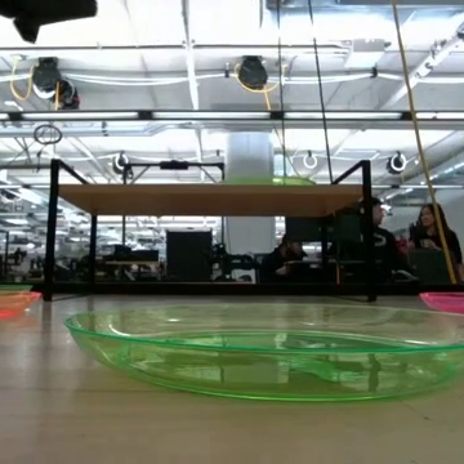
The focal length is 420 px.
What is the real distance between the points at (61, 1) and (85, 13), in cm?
3.2
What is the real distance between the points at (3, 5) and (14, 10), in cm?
1.2
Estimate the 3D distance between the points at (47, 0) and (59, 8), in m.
0.032
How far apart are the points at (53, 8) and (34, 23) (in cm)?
3.1
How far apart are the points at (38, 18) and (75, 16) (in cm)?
4.0
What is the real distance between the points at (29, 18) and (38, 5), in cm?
3.1
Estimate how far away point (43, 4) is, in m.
0.428
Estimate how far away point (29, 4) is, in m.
0.424
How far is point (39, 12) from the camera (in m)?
0.452
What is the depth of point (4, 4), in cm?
45.3
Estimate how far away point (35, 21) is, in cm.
46.0
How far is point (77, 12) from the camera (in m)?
0.453
